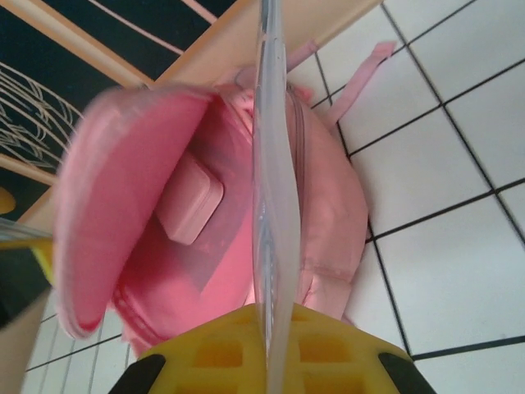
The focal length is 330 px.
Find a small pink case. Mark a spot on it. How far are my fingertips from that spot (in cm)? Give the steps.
Where the fingertips would meet: pixel (269, 320), depth ≈ 9.3 cm
Small pink case: pixel (190, 199), depth ≈ 35.2 cm
Forward = object depth - fingertip depth = 35.2 - 9.3 = 25.9 cm
Right of the fingertips ≈ -8.0 cm
Down from the fingertips ≈ -3.6 cm
Distance = √(forward² + right² + down²) = √(25.9² + (-8.0)² + (-3.6)²) = 27.3 cm
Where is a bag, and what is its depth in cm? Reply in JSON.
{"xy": [152, 293], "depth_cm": 36.5}
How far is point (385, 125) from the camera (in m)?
0.334
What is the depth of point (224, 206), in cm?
35.4
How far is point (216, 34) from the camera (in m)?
0.466
